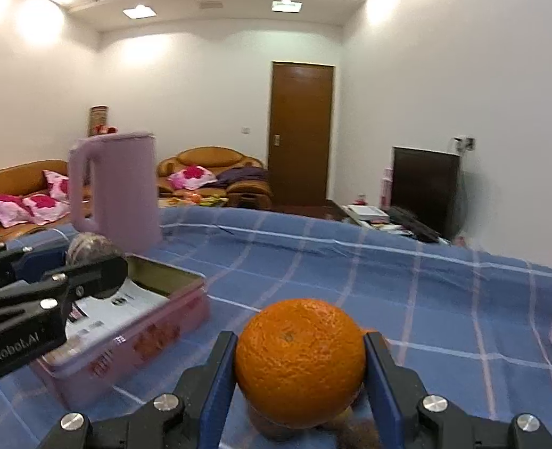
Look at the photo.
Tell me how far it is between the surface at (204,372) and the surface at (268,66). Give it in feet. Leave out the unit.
15.5
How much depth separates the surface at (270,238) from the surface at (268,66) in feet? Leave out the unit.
12.1
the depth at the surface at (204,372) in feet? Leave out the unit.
0.3
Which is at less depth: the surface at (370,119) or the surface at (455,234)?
surface at (455,234)
